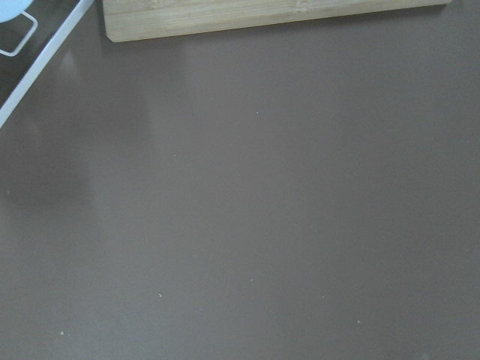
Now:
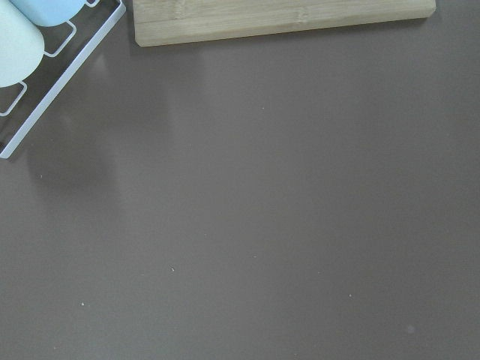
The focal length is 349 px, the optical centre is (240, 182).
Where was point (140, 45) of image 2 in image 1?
[113, 40]
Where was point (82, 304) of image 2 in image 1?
[62, 333]
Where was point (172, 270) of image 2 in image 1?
[159, 295]
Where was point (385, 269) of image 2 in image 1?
[393, 291]
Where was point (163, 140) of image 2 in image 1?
[144, 150]
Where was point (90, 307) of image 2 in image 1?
[70, 336]
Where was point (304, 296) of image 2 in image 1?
[304, 321]
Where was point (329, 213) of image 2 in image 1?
[332, 230]
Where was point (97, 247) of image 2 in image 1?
[75, 271]
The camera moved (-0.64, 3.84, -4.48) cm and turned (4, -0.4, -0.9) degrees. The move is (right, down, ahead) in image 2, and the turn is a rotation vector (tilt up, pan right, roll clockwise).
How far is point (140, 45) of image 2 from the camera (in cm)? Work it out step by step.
In image 1: (113, 40)
Lens distortion: small
Without the rotation = (113, 40) rotated by (-4, 0.4, 0.9) degrees = (121, 66)
Disparity in y = 66 - 45 = 21 px
Pixels from centre = 66 - 182 = -116 px
Depth = (focal length * move down - pixels from centre * move ahead) / disparity = (349 * 3.84 - (-116) * (-4.48)) / 21 = (1340.16 - 519.68) / 21 = 820.48 / 21 = 39.1 cm
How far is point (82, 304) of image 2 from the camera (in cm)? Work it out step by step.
In image 1: (62, 333)
Lens distortion: small
Without the rotation = (62, 333) rotated by (-4, 0.4, 0.9) degrees = (57, 359)
Disparity in y = 359 - 304 = 55 px
Pixels from centre = 359 - 182 = 177 px
Depth = (focal length * move down - pixels from centre * move ahead) / disparity = (349 * 3.84 - 177 * (-4.48)) / 55 = (1340.16 - (-792.96)) / 55 = 2133.12 / 55 = 38.8 cm
